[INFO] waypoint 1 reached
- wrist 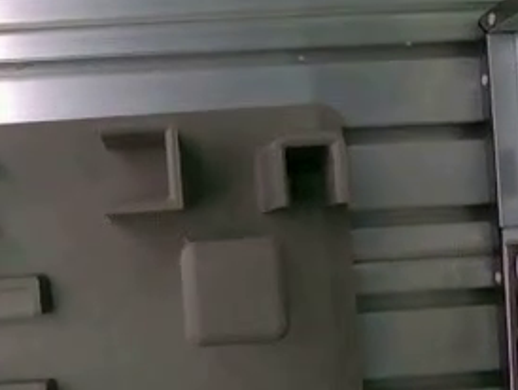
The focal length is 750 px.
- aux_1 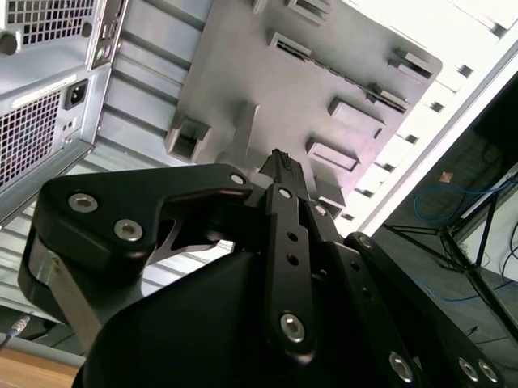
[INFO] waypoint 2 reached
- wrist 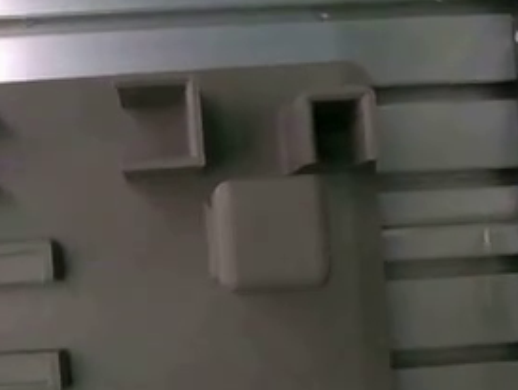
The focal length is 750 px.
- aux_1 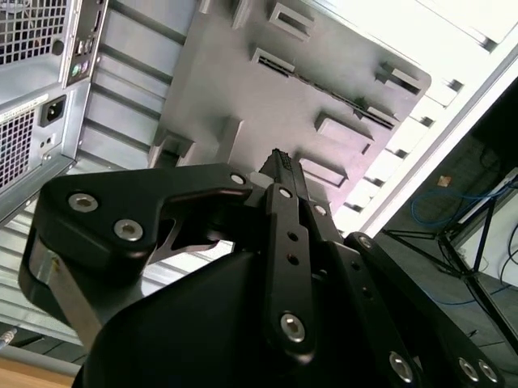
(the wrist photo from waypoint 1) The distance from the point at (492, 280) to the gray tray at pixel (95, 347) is 18.9cm.
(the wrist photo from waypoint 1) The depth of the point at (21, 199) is 33.4cm.
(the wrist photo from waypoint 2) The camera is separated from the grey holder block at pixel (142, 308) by 32.1cm.
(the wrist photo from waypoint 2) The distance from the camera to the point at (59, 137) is 32.1cm.
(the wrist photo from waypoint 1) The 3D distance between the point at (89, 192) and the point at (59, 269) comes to 3.8cm.
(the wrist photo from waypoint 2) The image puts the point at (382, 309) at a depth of 33.7cm.
